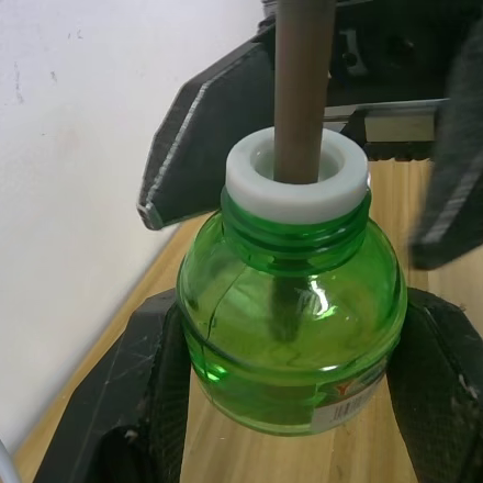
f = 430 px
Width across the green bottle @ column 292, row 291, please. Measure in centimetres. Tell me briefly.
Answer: Approximately 3.9 cm.
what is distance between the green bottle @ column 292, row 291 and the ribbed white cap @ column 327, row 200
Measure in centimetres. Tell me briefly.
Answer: About 1.6 cm.
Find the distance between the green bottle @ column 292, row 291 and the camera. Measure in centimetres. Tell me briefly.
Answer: Close to 6.8 cm.
